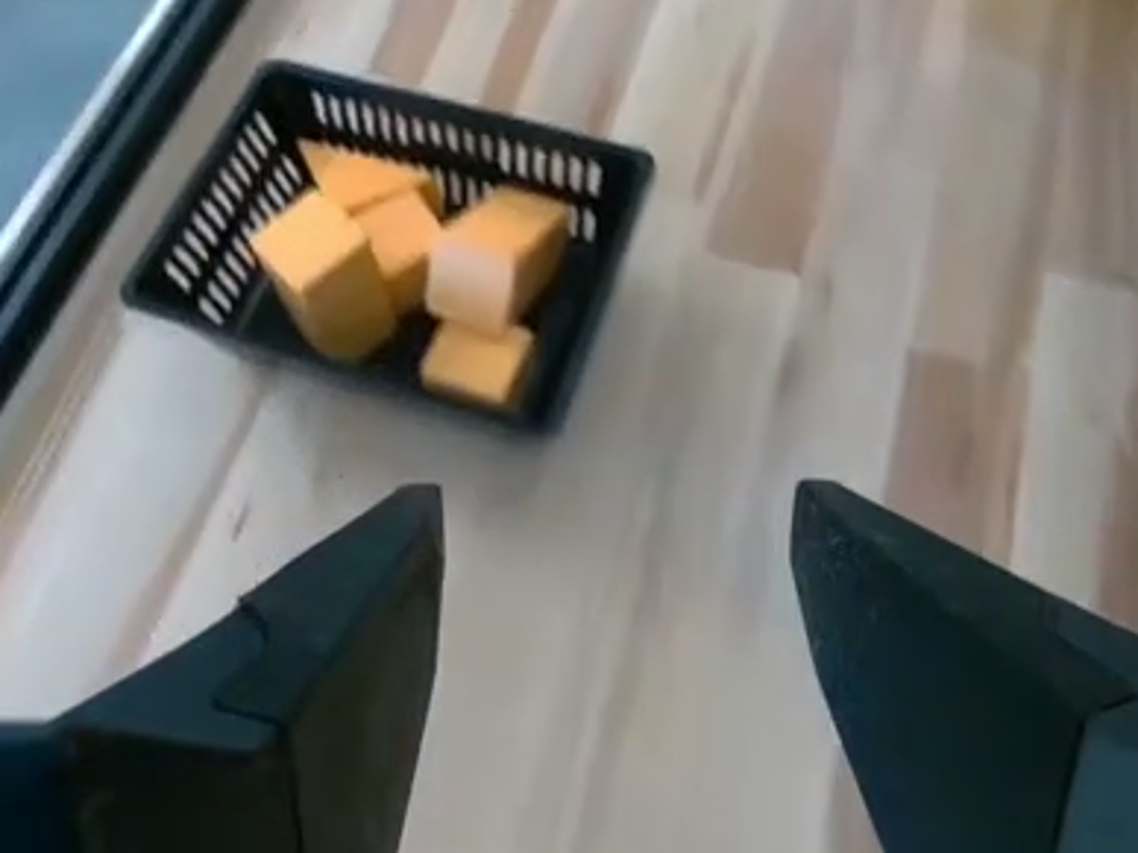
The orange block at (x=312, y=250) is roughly 3.3 cm across.
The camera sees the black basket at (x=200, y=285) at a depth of 34.9 cm.
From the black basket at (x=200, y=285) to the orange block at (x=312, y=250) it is 6.5 cm.
